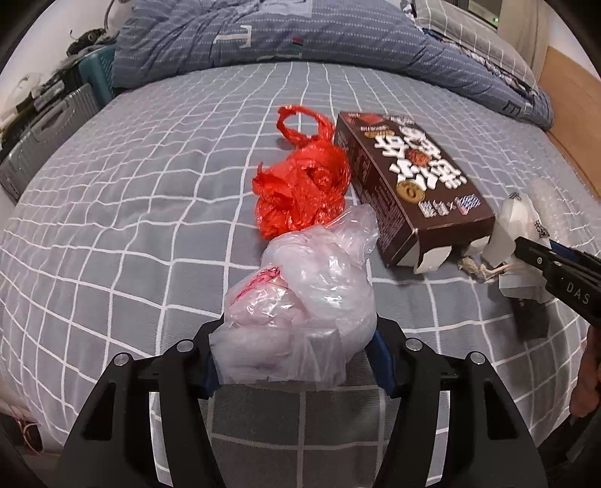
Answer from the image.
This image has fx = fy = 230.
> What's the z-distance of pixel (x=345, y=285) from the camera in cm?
8.2 cm
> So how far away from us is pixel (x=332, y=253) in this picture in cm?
9.3 cm
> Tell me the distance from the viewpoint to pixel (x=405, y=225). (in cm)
13.1 cm
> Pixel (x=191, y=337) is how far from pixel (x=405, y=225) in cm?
14.7 cm
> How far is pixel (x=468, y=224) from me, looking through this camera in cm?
12.8 cm
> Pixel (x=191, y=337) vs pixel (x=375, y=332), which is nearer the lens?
pixel (x=375, y=332)
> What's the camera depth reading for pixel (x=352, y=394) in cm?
11.0 cm
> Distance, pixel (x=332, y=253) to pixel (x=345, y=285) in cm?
1.6 cm
